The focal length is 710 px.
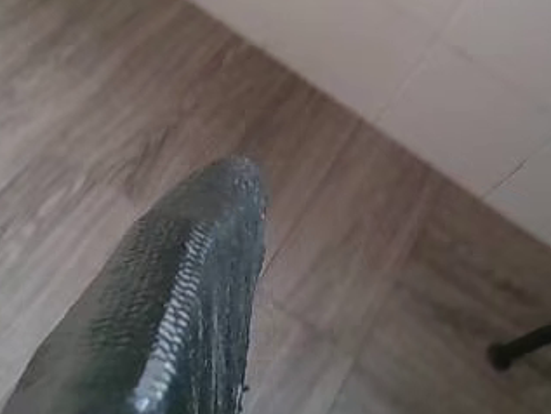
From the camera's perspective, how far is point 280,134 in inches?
37.82

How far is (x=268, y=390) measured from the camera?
812 millimetres

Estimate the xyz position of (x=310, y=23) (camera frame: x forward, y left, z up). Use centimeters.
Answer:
(91.9, -4.6, 24.3)

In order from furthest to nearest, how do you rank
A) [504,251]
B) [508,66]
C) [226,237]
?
[504,251] > [508,66] > [226,237]

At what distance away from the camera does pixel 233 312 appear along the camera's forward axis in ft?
0.27

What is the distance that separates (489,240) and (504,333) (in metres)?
0.13

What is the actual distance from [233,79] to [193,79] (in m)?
0.06

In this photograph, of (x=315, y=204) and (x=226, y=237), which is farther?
(x=315, y=204)

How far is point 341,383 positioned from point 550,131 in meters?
0.40

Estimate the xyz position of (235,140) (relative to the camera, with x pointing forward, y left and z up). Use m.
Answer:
(0.936, 0.051, 0.089)

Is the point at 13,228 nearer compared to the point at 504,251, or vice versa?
the point at 13,228

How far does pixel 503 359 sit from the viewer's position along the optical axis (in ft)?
2.94

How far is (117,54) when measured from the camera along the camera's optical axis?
0.94m

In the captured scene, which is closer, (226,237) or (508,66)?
(226,237)

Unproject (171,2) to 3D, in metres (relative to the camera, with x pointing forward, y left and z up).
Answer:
(1.005, 0.149, 0.292)

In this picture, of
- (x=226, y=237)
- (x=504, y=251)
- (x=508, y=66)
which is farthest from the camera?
(x=504, y=251)

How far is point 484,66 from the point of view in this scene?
2.701 ft

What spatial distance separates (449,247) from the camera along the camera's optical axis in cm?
96.0

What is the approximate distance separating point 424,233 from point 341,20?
31.1 centimetres

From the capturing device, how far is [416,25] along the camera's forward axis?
0.83 meters

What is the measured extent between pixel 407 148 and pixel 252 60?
25.7 centimetres

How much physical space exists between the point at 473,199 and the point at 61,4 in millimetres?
630

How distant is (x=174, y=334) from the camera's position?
0.07 metres
